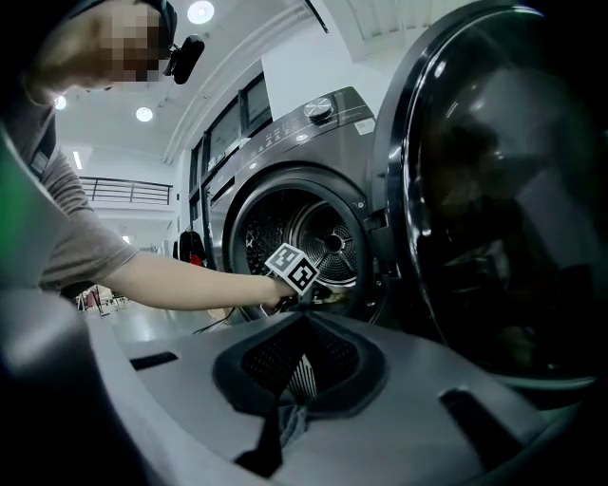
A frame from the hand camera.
Which of the surface at <392, 180> and the surface at <245, 188> is at the greater distance from the camera?
Answer: the surface at <245, 188>
Tell me the distance from the camera to the surface at <189, 128>.
Answer: about 2861 millimeters
Need to know if the surface at <370, 168> is further from the camera than the surface at <412, 236>.
Answer: yes
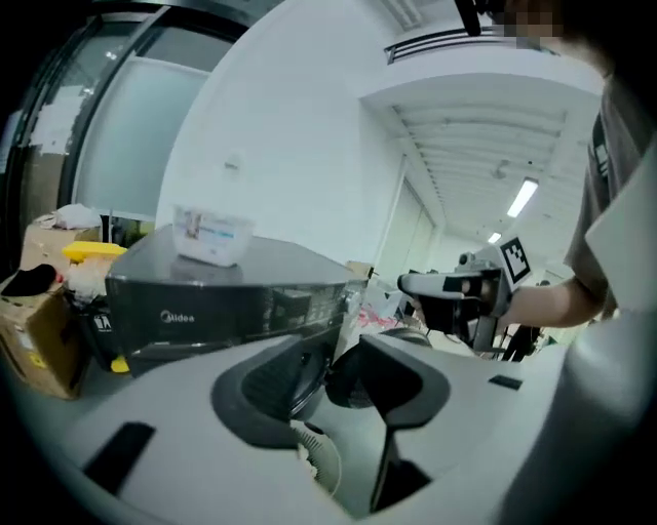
Which of the surface at <440, 139> and the surface at <323, 139> is at the greater distance from the camera?
Answer: the surface at <440, 139>
Tell me the distance from the camera to the surface at <314, 183>.
Answer: about 1152 millimeters
Need to know if the surface at <423, 341> is further from the camera than the surface at <200, 331>.
Answer: yes
